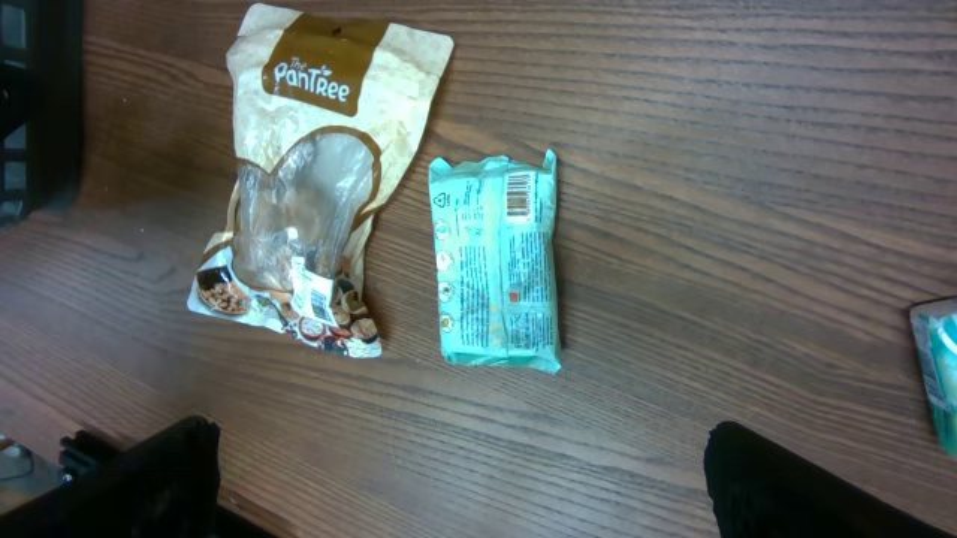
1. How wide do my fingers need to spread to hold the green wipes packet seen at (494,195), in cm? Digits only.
7.0
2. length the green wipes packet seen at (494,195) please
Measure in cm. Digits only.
12.5
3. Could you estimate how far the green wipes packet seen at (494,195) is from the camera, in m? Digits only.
0.277
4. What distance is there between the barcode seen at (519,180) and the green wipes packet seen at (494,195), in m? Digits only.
0.017
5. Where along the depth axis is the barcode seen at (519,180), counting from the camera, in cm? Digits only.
27.3
